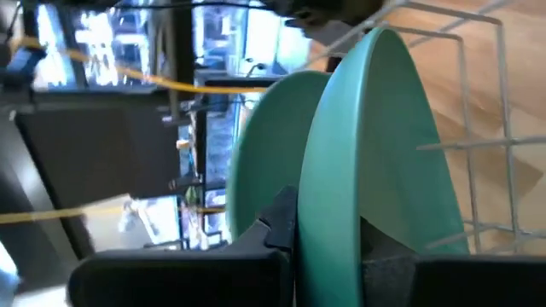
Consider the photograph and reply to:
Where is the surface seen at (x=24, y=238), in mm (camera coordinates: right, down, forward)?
(-2862, 938, 3112)

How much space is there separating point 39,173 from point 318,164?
12.155ft

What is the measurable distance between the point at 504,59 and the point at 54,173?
368.1 cm

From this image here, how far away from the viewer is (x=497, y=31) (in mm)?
273

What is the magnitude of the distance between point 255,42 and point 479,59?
9.240 feet

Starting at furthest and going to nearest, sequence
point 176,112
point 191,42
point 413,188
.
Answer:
point 176,112, point 191,42, point 413,188

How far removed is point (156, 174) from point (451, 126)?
3.368 metres

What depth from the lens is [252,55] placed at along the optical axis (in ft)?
9.499

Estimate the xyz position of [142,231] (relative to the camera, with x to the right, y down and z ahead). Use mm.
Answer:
(-1732, 987, 3587)

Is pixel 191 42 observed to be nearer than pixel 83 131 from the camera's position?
Yes

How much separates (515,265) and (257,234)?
0.050 m

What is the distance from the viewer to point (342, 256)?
0.062 meters

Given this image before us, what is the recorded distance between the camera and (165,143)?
3.140 metres

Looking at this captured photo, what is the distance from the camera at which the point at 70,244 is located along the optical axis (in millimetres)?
3342

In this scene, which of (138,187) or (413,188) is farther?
(138,187)

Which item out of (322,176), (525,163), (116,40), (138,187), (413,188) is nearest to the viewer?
(322,176)

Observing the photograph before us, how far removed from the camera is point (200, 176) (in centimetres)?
201.3

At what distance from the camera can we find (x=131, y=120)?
2.916 m

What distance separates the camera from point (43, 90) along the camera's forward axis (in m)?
0.673

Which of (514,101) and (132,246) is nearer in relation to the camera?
(514,101)

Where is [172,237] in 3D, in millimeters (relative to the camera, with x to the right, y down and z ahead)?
(-1398, 1110, 3746)

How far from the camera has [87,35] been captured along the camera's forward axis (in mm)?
2633

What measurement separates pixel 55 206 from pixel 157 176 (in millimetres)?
1126
